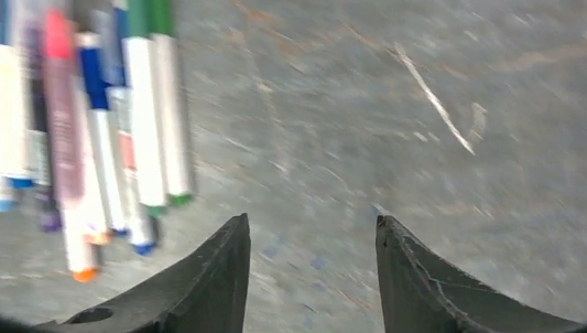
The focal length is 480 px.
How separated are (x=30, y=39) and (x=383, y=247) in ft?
0.732

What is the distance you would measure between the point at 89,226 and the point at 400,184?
17.2cm

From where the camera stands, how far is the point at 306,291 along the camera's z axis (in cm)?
26.8

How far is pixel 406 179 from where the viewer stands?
258 millimetres

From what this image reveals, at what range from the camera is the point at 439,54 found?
0.252 meters

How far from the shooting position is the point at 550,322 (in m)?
0.068

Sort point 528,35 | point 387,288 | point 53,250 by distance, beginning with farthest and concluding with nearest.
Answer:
1. point 53,250
2. point 528,35
3. point 387,288

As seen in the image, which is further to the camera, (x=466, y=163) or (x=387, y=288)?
(x=466, y=163)

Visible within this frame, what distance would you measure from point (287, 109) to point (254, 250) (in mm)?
81

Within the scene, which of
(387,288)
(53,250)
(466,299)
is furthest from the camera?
(53,250)

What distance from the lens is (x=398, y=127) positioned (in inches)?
10.10

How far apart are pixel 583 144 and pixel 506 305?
21.0 cm

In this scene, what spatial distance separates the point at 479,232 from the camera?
0.838 feet

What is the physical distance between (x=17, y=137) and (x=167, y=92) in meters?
0.086

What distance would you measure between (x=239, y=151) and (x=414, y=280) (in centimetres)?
18.6

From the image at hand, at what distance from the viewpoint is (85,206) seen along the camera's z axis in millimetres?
265

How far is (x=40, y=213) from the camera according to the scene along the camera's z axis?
27.8 cm

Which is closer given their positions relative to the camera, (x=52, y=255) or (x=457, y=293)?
(x=457, y=293)

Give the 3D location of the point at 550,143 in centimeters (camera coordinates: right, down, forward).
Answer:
(13.8, -1.2, 24.8)

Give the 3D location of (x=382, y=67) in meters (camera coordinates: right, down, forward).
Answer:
(0.048, -0.053, 0.255)

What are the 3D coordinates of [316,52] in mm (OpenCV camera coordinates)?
(13, -62, 259)

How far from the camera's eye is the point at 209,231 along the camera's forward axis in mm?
272

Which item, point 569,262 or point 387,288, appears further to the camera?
point 569,262
